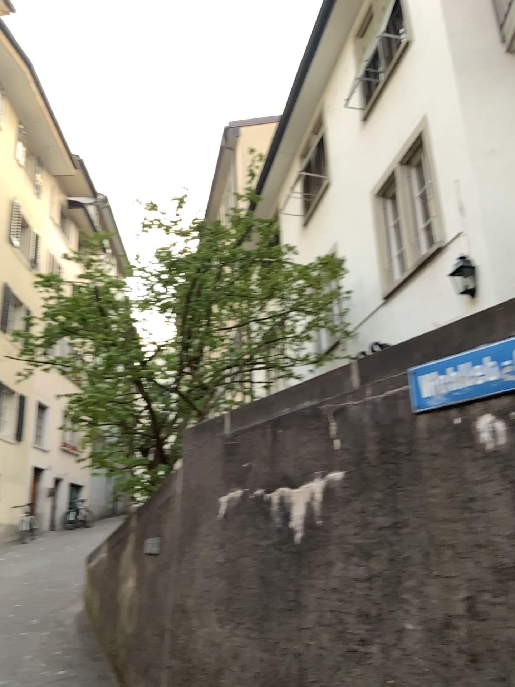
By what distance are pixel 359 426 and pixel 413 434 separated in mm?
343

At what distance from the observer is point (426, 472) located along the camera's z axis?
96.7 inches

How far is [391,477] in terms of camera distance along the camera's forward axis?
8.55ft

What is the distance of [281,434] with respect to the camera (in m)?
3.35

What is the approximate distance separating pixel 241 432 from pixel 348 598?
133 cm

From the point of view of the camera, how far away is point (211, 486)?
12.7 feet

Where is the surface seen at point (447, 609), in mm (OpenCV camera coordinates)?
(730, 1031, 2221)

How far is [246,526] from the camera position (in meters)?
3.42

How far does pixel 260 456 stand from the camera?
11.4 ft

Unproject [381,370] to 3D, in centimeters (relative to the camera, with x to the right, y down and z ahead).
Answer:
(59, 14, 277)

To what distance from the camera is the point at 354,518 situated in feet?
8.95

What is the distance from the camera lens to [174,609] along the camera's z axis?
3.91 meters

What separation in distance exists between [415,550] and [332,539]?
0.51 meters

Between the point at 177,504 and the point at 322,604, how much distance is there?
172cm

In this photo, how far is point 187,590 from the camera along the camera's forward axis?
3.81m

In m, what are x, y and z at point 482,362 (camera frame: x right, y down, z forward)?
(0.90, 0.08, 2.32)
